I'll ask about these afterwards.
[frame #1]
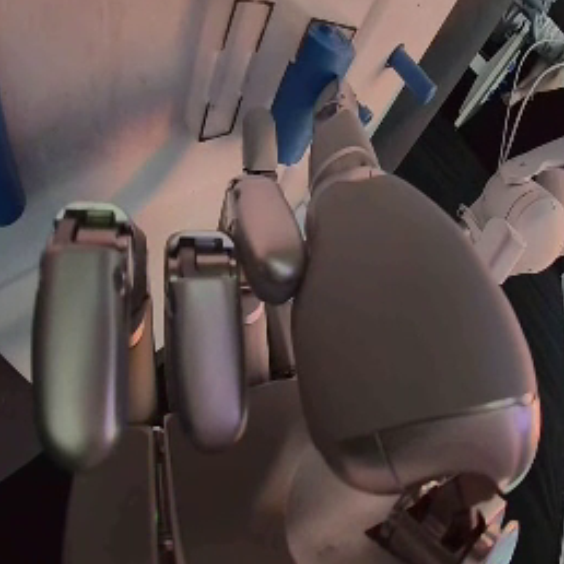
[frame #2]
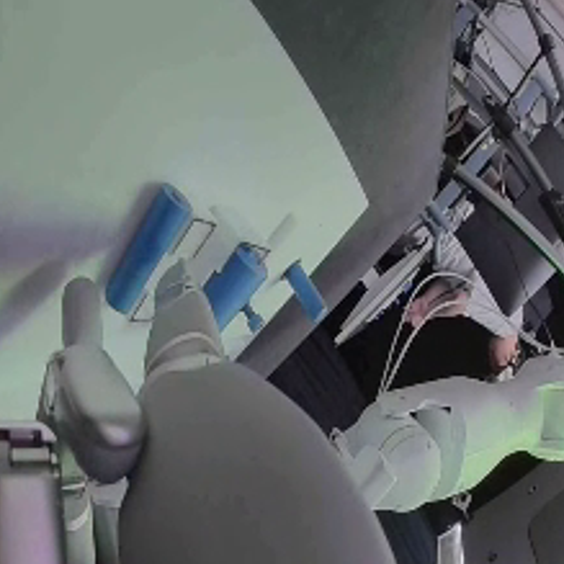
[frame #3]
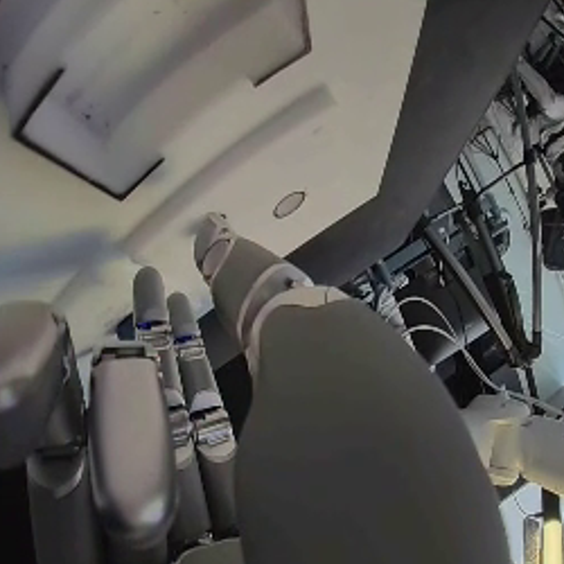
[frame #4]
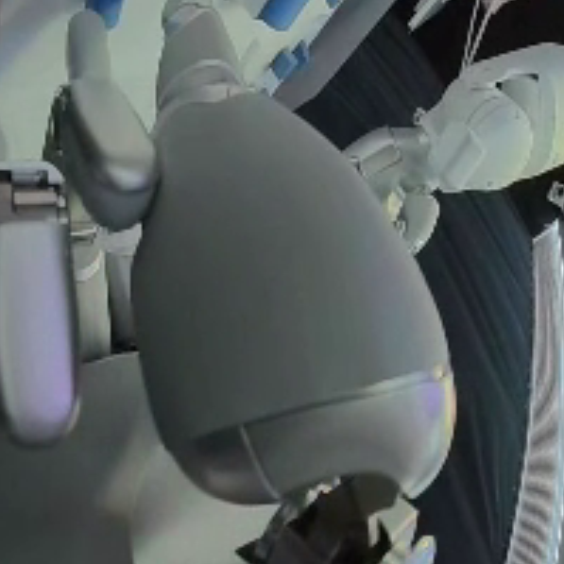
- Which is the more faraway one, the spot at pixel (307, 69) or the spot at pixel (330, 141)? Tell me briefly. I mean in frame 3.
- The spot at pixel (330, 141) lies farther out.
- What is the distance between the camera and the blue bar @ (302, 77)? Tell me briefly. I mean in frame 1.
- Roughly 11.1 centimeters from the viewpoint.
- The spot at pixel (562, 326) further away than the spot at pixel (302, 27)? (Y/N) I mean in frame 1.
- Y.
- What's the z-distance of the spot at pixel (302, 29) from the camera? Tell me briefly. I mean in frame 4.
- Roughly 33.2 centimeters from the viewpoint.
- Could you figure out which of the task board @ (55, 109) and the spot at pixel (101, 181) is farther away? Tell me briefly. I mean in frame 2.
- The spot at pixel (101, 181) is further away.
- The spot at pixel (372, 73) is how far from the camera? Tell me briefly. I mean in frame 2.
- Approximately 20.8 centimeters.
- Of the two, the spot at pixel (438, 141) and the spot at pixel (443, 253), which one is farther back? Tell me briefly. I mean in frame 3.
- I think the spot at pixel (443, 253).
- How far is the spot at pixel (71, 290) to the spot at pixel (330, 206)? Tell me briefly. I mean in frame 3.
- About 19.1 centimeters apart.
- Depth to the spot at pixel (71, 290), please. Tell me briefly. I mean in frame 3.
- Approximately 13.1 centimeters.
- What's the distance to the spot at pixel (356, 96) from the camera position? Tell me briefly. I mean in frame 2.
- Around 21.3 centimeters.
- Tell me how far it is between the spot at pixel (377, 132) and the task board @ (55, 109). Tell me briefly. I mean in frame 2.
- 24.3 centimeters
